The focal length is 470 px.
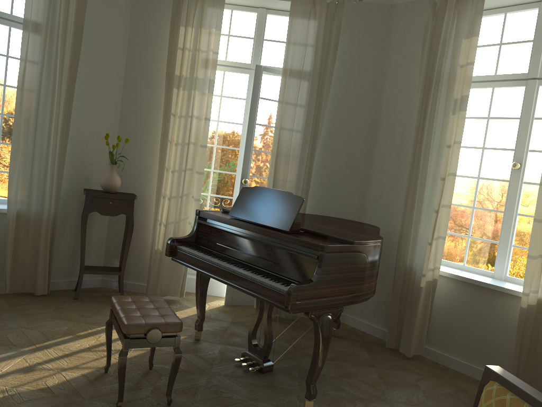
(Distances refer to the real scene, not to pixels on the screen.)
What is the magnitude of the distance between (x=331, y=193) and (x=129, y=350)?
2.62 m

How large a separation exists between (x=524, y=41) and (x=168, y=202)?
150 inches

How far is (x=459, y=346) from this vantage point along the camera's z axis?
4.28 metres

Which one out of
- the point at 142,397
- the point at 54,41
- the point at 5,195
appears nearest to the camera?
the point at 142,397

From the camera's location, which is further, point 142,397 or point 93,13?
point 93,13

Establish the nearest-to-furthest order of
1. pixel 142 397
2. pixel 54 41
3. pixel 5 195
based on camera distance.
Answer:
pixel 142 397, pixel 54 41, pixel 5 195

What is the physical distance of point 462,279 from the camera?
425cm

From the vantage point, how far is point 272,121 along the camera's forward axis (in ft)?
17.3

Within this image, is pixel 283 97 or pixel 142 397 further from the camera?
pixel 283 97

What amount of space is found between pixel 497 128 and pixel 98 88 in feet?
13.4

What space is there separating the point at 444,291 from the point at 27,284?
13.4 ft

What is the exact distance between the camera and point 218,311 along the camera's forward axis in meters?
5.04

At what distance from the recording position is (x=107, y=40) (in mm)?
5031

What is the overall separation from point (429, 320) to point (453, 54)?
2.45 m

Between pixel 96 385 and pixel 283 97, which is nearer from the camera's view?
pixel 96 385

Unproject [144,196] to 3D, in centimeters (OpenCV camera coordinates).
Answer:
(-143, -7, 528)

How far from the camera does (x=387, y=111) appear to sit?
4.99 m

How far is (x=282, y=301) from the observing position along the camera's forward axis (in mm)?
2928

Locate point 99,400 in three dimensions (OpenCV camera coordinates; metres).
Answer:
(-1.08, 1.24, 2.96)

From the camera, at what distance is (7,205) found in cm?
445

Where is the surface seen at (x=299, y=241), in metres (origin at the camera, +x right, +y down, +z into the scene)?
(0.19, 0.26, 3.13)

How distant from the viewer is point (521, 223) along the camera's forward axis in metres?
4.24

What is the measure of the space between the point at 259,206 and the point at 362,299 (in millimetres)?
1033
